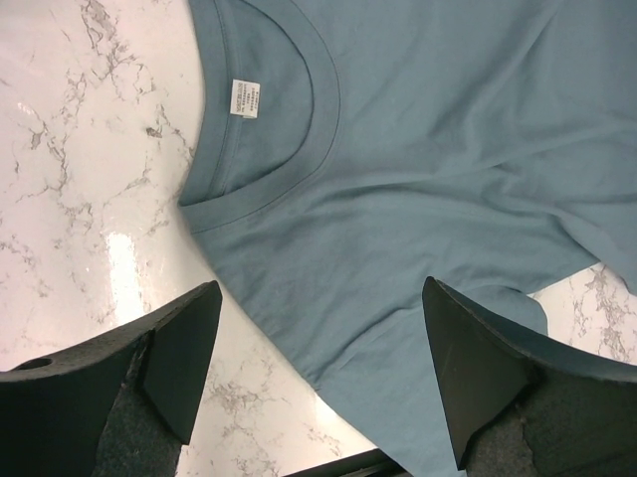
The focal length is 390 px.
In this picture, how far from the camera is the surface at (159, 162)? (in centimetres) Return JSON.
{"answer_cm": 28.0}
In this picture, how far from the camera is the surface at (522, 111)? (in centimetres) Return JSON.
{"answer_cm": 38.9}
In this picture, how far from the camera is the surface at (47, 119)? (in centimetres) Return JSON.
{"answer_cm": 25.6}
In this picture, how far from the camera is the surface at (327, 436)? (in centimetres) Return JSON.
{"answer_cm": 33.1}
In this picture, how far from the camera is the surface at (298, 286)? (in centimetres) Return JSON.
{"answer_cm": 31.6}
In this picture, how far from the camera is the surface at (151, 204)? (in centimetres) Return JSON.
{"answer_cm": 27.9}
